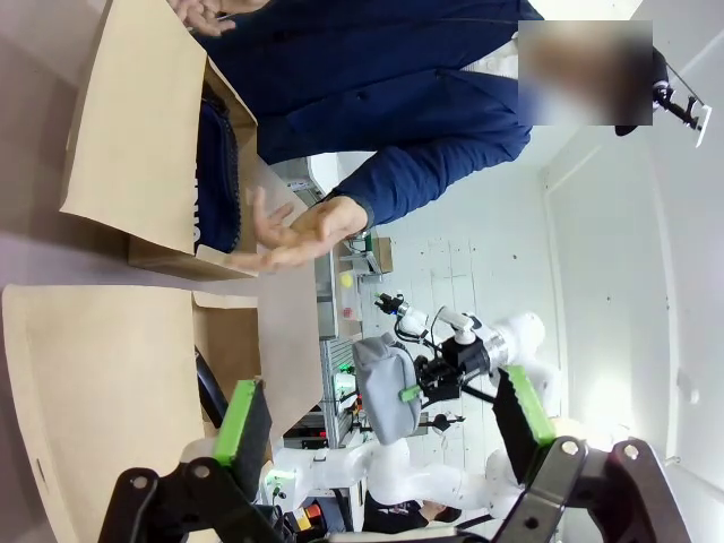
Q1. Depth check: which is nearer the camera, pixel (467, 276) or pixel (640, 175)? Return JSON.
A1. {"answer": "pixel (640, 175)"}

Q2. Need to know the nearer one: pixel (352, 274) or pixel (456, 224). Return JSON.
A2. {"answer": "pixel (352, 274)"}

Q3. what depth is pixel (127, 32) at
(Unit: m) Return JSON.
A3. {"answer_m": 0.23}

Q4. What's the camera's distance to pixel (32, 307)? (Unit: m) Return JSON.
A4. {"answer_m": 0.20}

Q5. Distance of pixel (147, 182) from the lens? (Unit: m) Return JSON.
A5. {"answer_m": 0.29}

